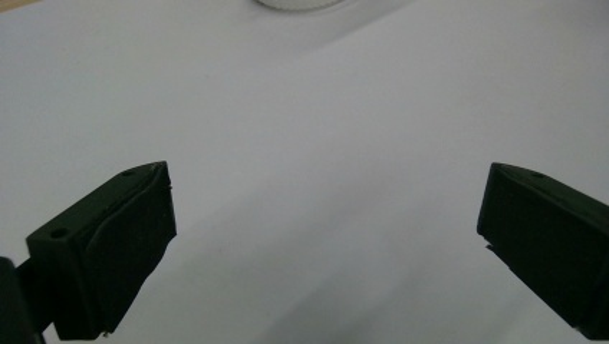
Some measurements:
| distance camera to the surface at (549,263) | 7.2 cm |
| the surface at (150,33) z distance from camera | 27.1 cm |
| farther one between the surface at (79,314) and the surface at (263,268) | the surface at (263,268) |
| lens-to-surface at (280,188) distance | 17.2 cm |
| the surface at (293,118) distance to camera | 20.3 cm |
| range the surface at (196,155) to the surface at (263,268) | 8.3 cm |
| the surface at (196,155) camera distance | 18.7 cm |
